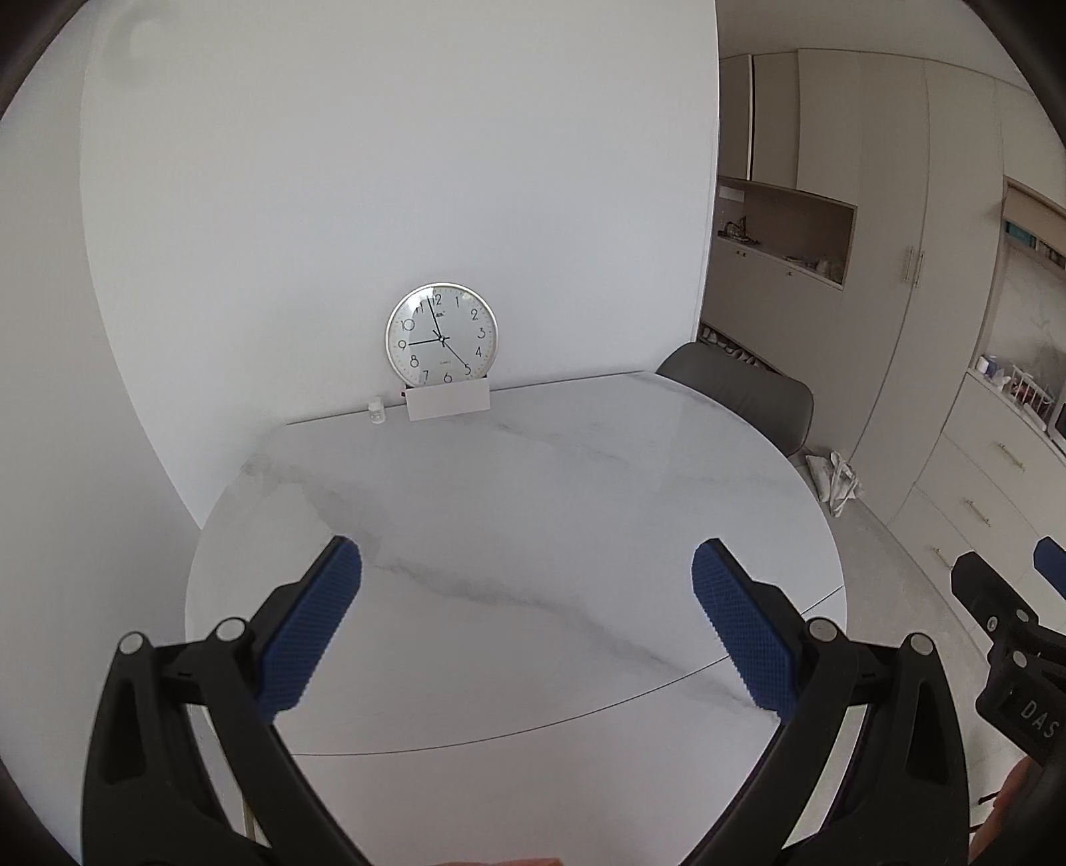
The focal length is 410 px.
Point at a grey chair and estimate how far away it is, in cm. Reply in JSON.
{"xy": [740, 390], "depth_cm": 99.4}
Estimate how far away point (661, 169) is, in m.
0.819
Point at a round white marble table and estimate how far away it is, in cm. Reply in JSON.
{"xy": [533, 480], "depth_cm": 76.6}
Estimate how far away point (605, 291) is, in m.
0.980
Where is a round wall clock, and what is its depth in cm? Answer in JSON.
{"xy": [442, 334], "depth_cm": 88.8}
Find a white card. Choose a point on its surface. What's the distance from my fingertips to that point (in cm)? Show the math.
Where the fingertips would meet: pixel (524, 541), depth: about 13.1 cm
White card: pixel (448, 402), depth: about 92.5 cm
Forward = object depth - fingertip depth = 92.5 - 13.1 = 79.4 cm
Right of the fingertips: about -17.4 cm
Down from the fingertips: about -10.8 cm
Total distance = sqrt(forward^2 + right^2 + down^2) = sqrt(79.4^2 + (-17.4)^2 + (-10.8)^2) = 82.0 cm
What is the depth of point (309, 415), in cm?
93.1
